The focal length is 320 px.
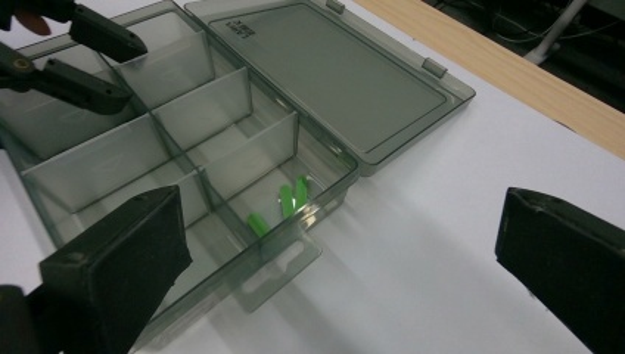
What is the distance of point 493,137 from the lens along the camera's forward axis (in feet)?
0.772

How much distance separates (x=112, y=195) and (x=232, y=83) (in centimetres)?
9.8

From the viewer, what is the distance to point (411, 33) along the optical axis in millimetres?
341

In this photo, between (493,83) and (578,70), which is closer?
(493,83)

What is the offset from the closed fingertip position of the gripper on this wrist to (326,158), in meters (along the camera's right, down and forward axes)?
(0.001, -0.018, 0.101)

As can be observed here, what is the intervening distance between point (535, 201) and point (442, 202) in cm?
12.9

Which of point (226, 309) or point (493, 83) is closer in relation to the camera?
point (226, 309)

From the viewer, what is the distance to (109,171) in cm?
17.9

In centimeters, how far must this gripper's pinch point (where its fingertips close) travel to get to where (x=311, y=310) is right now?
8.1

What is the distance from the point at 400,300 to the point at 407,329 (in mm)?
14

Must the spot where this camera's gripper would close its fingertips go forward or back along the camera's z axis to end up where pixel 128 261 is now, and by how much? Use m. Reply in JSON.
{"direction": "back", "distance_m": 0.048}

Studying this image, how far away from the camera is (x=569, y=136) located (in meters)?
0.238

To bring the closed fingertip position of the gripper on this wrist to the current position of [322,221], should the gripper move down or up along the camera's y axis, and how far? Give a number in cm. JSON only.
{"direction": "down", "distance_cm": 2.0}

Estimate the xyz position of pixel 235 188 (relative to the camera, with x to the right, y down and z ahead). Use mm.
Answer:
(-45, 7, 189)

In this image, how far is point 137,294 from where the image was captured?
0.067 meters

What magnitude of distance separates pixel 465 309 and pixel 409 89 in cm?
16.3

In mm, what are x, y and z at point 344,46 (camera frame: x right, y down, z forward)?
(28, -113, 279)

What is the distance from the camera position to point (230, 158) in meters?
0.166

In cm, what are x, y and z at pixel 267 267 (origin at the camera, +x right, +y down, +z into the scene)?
(-1.9, 4.0, 13.9)

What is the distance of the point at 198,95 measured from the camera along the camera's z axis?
18.7 centimetres

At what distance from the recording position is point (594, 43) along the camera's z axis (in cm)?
148.3

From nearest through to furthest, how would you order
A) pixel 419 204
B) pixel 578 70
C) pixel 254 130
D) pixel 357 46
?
pixel 419 204
pixel 254 130
pixel 357 46
pixel 578 70

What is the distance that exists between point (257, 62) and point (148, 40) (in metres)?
0.082

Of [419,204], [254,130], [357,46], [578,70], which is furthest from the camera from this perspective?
[578,70]

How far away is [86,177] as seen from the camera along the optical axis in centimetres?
17.2

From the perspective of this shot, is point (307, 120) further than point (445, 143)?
No

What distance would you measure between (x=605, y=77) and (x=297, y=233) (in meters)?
1.799
